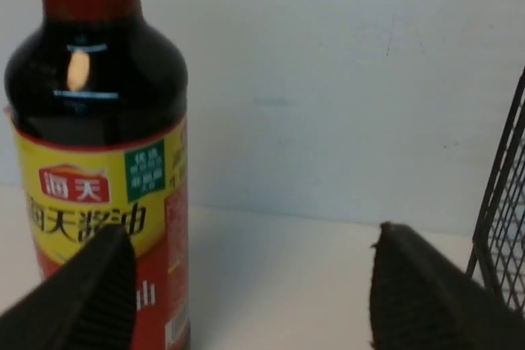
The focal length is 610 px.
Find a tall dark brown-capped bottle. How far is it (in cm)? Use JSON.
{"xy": [96, 74], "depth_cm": 19.5}
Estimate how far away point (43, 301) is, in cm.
8.5
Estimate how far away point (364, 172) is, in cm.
38.0
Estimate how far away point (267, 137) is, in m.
0.37
